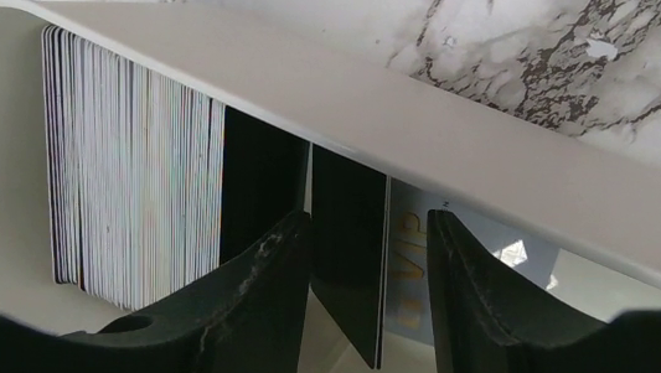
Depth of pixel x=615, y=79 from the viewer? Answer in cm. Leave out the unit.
14.9
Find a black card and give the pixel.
x=349, y=236
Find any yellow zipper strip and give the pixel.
not in this picture
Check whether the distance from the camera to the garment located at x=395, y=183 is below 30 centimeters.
not visible
